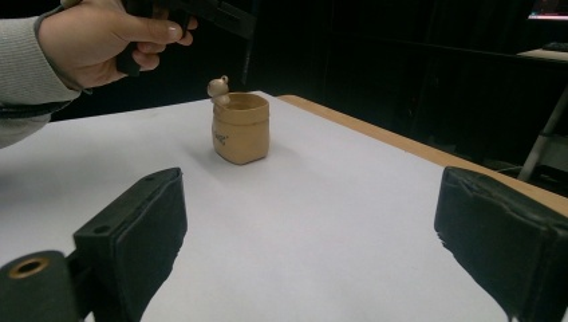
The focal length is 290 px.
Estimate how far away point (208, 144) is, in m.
0.442
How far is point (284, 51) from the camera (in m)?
1.278
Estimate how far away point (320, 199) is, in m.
0.330
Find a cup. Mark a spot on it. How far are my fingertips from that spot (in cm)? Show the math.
Where the fingertips would meet: at (306, 177), depth ≈ 11.2 cm
Cup: at (241, 126), depth ≈ 36.4 cm
Forward = object depth − fingertip depth = 36.4 − 11.2 = 25.2 cm
Right of the fingertips ≈ -6.1 cm
Down from the fingertips ≈ -4.9 cm
Straight-line distance = √(forward² + right² + down²) = √(25.2² + (-6.1)² + (-4.9)²) = 26.4 cm
